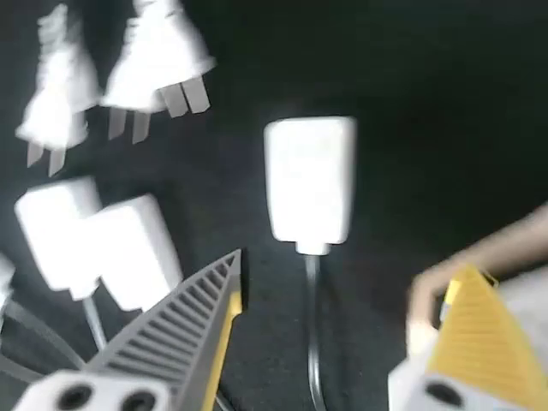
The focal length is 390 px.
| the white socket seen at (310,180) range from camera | 15.6 centimeters |
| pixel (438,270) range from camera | 16.8 centimeters |
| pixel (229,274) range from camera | 11.3 centimeters |
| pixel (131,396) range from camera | 7.0 centimeters |
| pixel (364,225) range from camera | 16.9 centimeters |
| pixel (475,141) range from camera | 15.0 centimeters |
